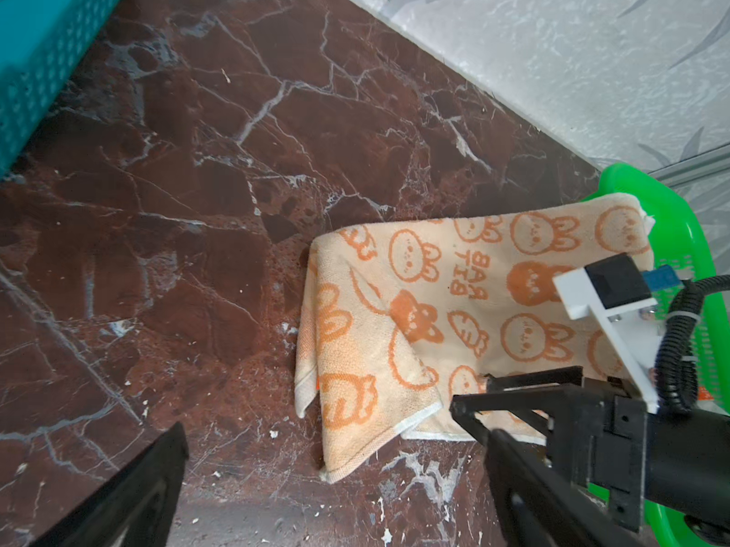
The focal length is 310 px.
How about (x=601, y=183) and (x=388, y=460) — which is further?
(x=601, y=183)

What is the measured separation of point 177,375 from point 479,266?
0.958ft

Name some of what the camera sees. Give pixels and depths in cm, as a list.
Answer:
- green basket [624,182]: 39.3 cm

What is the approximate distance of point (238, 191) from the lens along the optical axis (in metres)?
0.24

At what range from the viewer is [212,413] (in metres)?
0.20

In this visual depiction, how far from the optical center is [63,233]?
0.17 meters

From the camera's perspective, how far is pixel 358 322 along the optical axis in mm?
232

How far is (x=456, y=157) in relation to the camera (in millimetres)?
388

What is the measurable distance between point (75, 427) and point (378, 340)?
19.4 cm

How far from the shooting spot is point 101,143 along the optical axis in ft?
0.63

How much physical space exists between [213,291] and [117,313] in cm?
5.9

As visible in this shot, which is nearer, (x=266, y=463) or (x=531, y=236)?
(x=266, y=463)

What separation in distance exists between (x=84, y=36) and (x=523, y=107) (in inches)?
22.10

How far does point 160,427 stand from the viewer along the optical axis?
18.4cm

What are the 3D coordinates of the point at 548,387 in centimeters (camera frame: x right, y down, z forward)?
(10.8, 6.4, 19.7)

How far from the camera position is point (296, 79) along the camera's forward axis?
28.5cm

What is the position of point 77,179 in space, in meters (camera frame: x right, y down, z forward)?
(-0.187, -0.057, 0.182)
